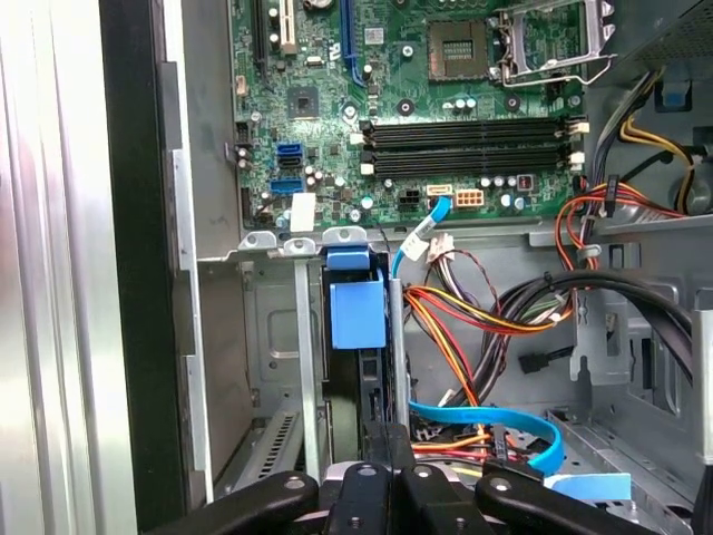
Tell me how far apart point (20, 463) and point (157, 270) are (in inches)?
11.96

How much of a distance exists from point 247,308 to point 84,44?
23.4cm

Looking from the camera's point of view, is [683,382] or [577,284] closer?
[683,382]

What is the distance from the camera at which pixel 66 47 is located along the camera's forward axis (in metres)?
0.329

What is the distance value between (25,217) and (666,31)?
0.446m

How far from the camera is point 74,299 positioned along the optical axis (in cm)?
33.7

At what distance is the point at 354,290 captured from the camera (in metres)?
0.174

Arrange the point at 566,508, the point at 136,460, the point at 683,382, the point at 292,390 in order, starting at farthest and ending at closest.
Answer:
the point at 292,390 → the point at 683,382 → the point at 136,460 → the point at 566,508

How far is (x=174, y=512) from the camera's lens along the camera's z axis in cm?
16.2

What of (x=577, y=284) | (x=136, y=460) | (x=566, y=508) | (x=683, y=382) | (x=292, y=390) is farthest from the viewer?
(x=292, y=390)

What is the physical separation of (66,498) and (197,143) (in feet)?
0.991

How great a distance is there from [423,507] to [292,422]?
22.2 centimetres

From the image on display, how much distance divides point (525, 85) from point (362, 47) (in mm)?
118

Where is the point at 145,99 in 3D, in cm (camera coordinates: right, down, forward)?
(-7.5, -6.2, 15.6)

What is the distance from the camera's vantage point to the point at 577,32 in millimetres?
307

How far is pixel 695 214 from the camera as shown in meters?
0.316

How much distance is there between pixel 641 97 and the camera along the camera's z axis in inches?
11.48

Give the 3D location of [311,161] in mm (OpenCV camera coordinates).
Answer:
(-32, -79, 312)

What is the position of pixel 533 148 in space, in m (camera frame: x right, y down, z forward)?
(0.123, -0.087, 0.306)

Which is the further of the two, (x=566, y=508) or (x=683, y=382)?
(x=683, y=382)

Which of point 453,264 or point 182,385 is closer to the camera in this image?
point 182,385

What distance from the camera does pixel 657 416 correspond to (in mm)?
250

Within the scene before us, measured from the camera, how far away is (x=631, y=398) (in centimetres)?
27.4
